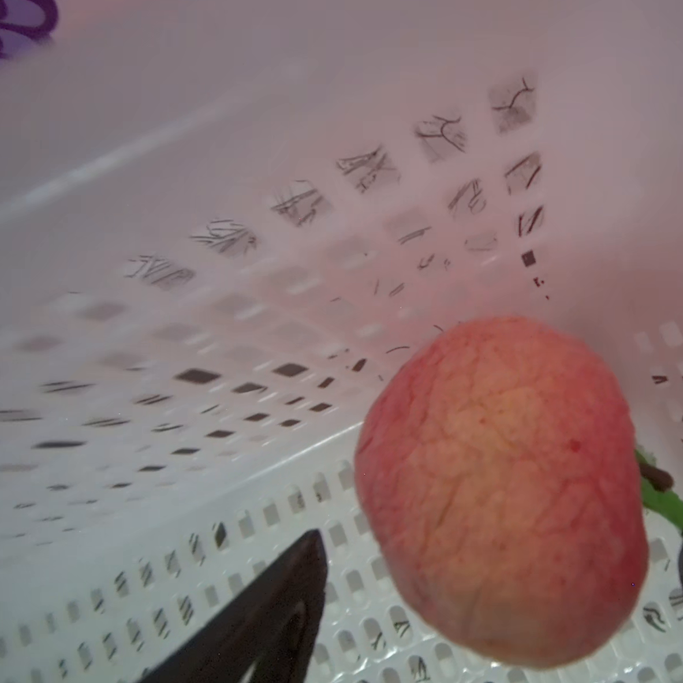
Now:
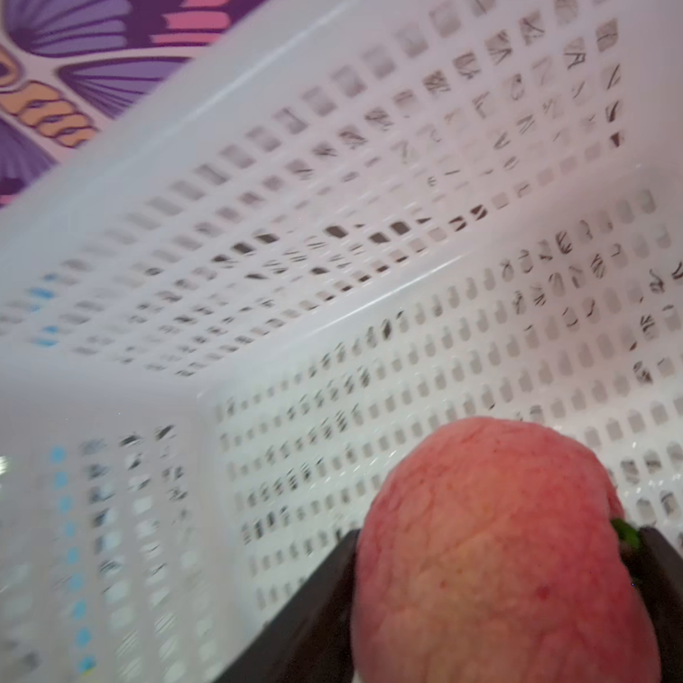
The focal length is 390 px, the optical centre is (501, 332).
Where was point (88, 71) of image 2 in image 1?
out of view
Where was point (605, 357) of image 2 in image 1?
hidden
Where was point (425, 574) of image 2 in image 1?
moved
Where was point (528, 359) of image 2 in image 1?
hidden
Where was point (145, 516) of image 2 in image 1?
out of view
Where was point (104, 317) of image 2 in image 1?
out of view
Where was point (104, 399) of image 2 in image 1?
out of view
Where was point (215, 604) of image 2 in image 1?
out of view
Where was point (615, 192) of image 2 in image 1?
hidden
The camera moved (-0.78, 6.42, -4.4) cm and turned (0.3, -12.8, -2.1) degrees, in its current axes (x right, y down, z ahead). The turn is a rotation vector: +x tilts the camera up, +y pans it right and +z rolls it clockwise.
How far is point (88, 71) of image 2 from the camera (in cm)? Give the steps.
Match in image 1: out of view, so can't triangulate
Depth by eye: about 22.4 cm
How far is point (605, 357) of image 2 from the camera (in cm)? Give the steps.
Match in image 1: hidden, so can't triangulate
Depth by eye: about 17.1 cm
